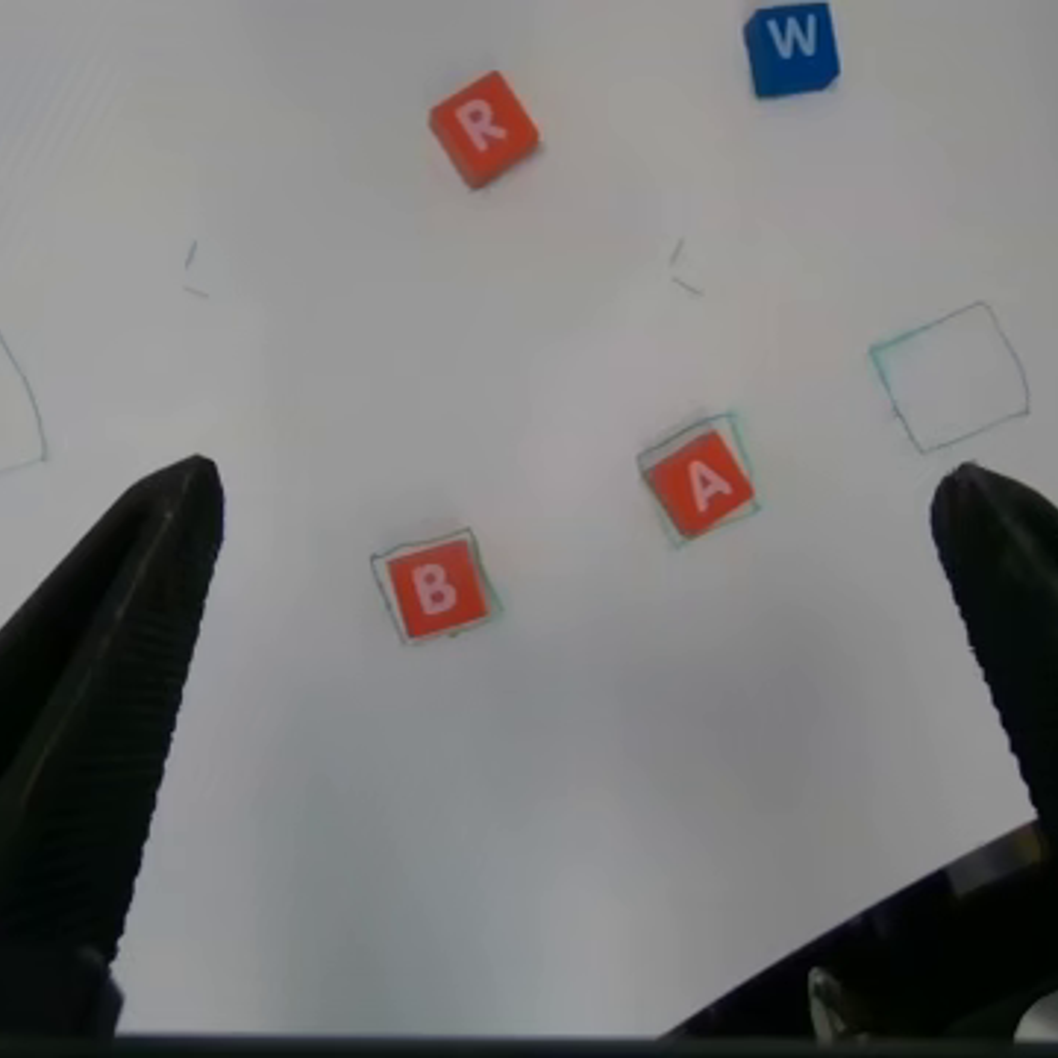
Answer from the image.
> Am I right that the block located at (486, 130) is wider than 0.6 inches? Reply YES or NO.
YES.
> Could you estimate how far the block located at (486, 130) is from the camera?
Roughly 13.6 inches.
